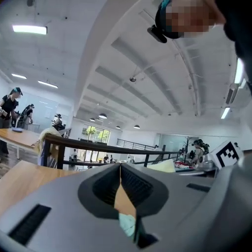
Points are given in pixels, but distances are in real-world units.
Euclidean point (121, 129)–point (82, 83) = 542 centimetres
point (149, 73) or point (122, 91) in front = Point (149, 73)
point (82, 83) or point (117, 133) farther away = Point (117, 133)
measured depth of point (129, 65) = 229 centimetres
